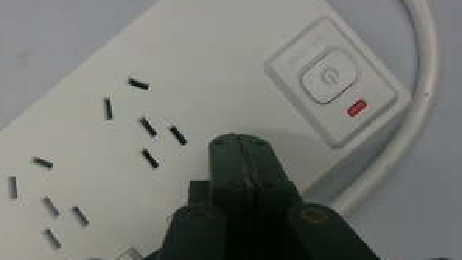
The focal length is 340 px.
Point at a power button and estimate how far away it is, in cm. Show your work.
Position in the image: (329, 77)
Endpoints: (308, 94), (350, 59)
Size in the image = sqrt((350 - 308)^2 + (94 - 59)^2) = 55 px
Physical size ≈ 1.8 cm
Depth = focal length * physical size / size in the image = 340 * 1.8 / 55 = 11.1 cm
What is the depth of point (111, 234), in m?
0.12
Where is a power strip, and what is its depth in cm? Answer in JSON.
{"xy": [241, 59], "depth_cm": 11.7}
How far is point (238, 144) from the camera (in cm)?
9.6
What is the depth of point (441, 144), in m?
0.13
